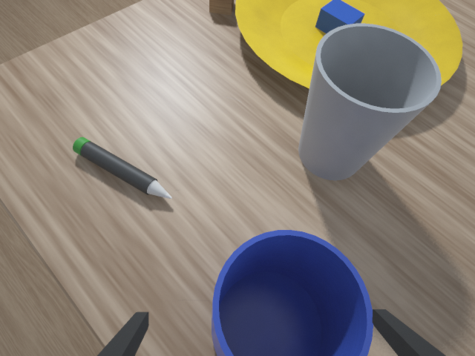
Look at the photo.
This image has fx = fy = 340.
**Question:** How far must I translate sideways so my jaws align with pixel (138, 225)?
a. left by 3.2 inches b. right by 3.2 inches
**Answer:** a. left by 3.2 inches

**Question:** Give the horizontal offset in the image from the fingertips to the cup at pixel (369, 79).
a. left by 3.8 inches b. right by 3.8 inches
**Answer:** b. right by 3.8 inches

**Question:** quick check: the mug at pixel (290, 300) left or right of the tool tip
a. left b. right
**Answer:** b. right

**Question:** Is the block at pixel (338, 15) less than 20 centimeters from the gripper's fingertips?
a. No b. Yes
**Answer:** a. No

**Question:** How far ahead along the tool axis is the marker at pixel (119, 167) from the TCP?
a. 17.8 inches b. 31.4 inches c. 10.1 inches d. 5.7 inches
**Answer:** d. 5.7 inches

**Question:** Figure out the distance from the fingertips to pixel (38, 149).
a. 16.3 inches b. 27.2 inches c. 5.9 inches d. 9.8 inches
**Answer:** d. 9.8 inches

